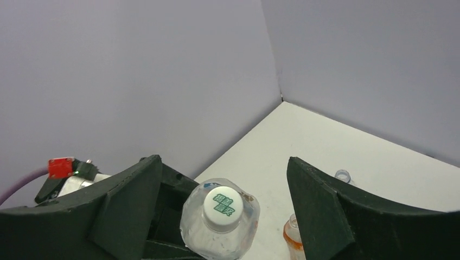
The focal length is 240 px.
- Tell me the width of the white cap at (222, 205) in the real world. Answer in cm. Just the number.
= 2.9
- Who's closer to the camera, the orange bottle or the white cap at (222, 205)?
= white cap
